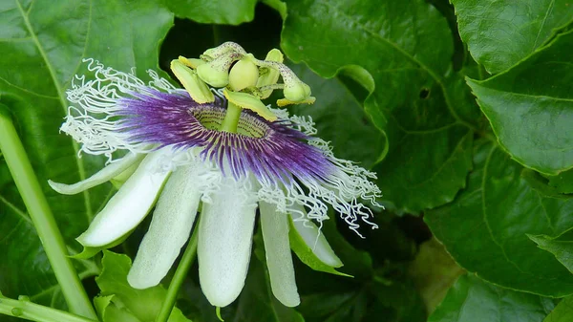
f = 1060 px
Any idea how wide the white petal located at (225, 242) is?
9mm
From where this photo was taken, how far away is the flower center located at (219, 116)?
[a] 45mm
[b] 208mm
[c] 97mm
[b] 208mm
Length of the flower center located at (219, 116) (longest side)?
[a] 57mm
[b] 30mm
[c] 16mm
[c] 16mm
What's the z-distance of the white petal located at (225, 242) from the camera?
[a] 115mm
[b] 178mm
[c] 74mm
[b] 178mm
